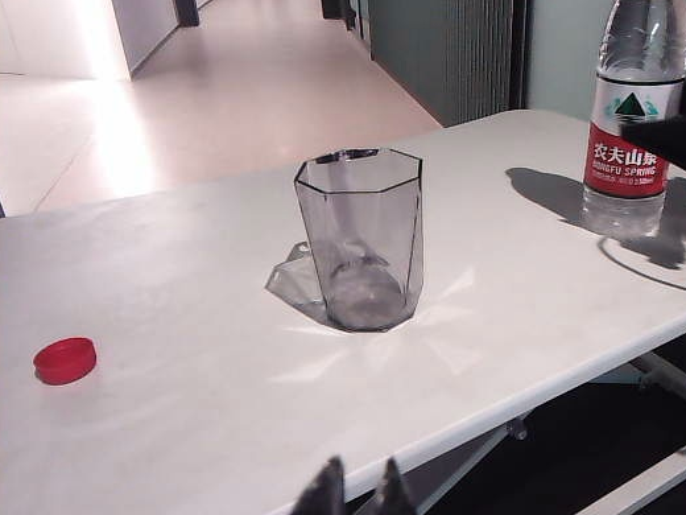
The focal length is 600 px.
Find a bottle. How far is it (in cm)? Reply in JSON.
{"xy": [644, 52], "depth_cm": 43.4}
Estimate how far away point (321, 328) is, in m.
0.40
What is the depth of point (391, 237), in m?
0.36
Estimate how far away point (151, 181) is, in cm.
296.5
